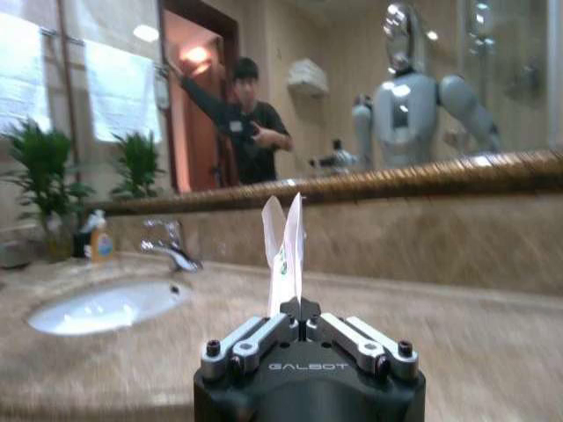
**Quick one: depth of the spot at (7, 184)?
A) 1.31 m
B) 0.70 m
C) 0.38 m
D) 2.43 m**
A

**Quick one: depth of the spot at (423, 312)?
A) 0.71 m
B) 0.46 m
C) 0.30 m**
B

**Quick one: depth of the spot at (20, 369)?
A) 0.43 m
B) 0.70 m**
A

